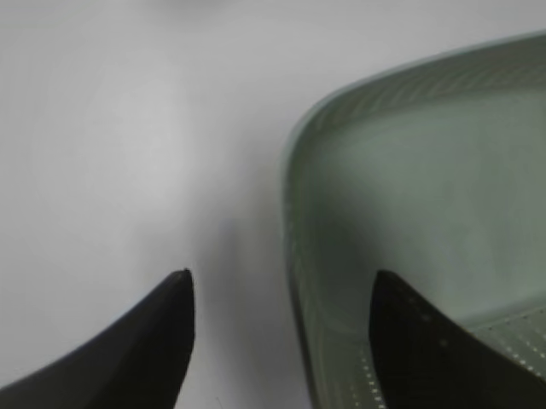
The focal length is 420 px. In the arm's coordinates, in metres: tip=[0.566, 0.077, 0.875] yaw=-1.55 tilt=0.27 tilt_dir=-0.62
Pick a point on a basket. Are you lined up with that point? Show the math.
Basket: at (426, 169)
Where the gripper would land: (248, 226)
Error right in the image ≈ 0.097 m
Error up in the image ≈ 0.031 m
Image right, in the arm's axes = (cos(yaw), sin(yaw)) = (cos(-1.55), sin(-1.55)) = (0.021, -1.000)
Image up, in the arm's axes = (-sin(yaw), cos(yaw)) = (1.000, 0.021)
Move = error right * image right + error up * image up = 0.097 * (0.021, -1.000) + 0.031 * (1.000, 0.021) = (0.033, -0.096) m
Target = tip + move = (0.566, 0.077) + (0.033, -0.096) = (0.599, -0.019) m
Distance to move = sqrt(0.033^2 + (-0.096)^2) = 0.102 m
Lined up (within 0.02 m)? 0.102 >= 0.02, so no
